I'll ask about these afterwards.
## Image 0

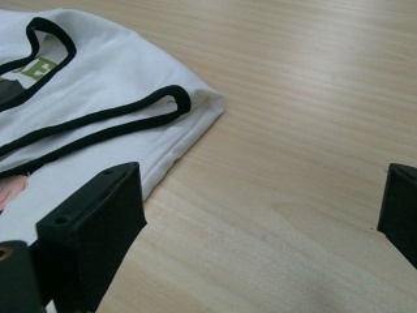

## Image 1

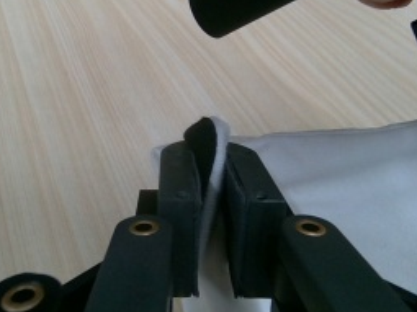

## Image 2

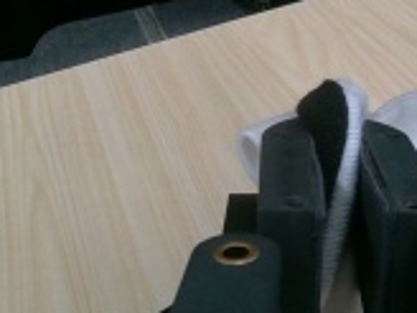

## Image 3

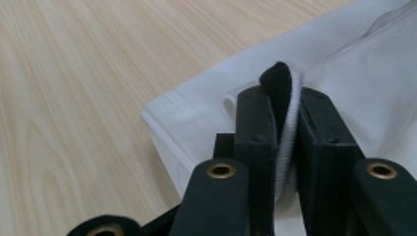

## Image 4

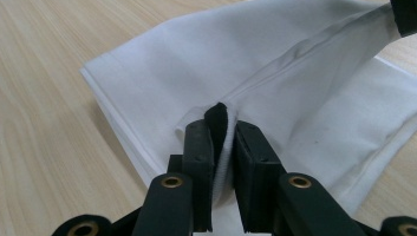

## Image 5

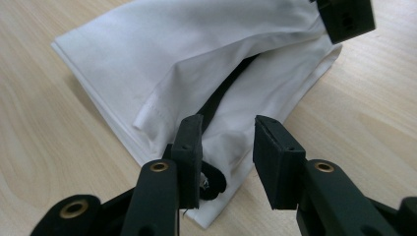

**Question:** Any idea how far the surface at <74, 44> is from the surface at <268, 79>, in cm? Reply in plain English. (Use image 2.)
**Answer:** It comes to 114.3 centimeters.

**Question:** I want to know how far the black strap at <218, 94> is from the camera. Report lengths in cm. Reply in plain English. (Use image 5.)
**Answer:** That's 15.5 centimeters.

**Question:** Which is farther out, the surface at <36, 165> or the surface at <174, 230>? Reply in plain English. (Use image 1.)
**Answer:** The surface at <36, 165> is the farther one.

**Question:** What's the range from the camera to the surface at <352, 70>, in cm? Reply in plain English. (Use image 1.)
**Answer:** Roughly 24.6 centimeters.

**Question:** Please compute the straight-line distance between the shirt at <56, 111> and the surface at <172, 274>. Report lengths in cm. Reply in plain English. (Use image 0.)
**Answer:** About 15.6 centimeters.

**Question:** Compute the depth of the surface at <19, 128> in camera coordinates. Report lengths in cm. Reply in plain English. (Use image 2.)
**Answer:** Roughly 34.4 centimeters.

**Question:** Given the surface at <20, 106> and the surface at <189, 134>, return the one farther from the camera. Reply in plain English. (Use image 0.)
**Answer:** The surface at <20, 106> is further.

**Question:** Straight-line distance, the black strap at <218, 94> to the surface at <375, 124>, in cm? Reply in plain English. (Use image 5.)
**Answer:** It's about 11.1 centimeters.

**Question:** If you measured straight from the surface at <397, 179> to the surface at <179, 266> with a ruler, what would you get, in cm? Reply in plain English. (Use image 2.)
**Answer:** 19.7 centimeters or so.

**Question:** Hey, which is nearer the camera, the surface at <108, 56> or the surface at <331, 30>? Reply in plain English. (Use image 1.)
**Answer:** The surface at <108, 56> is nearer the lens.

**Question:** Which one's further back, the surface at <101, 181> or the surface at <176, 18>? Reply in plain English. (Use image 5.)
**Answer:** The surface at <176, 18> is further away.

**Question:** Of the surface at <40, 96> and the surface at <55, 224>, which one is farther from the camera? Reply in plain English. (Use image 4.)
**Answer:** The surface at <40, 96> is further away.

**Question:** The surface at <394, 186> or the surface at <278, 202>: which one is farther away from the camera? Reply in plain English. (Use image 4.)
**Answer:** It's the surface at <394, 186>.

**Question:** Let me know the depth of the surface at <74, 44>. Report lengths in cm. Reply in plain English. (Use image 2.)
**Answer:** Maybe 140.7 centimeters.

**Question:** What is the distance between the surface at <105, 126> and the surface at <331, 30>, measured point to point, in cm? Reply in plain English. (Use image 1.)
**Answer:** It comes to 18.1 centimeters.

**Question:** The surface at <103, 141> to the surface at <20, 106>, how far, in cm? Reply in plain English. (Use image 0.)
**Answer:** roughly 8.5 centimeters

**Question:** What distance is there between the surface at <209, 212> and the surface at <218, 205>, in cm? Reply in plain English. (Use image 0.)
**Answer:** Just about 0.7 centimeters.

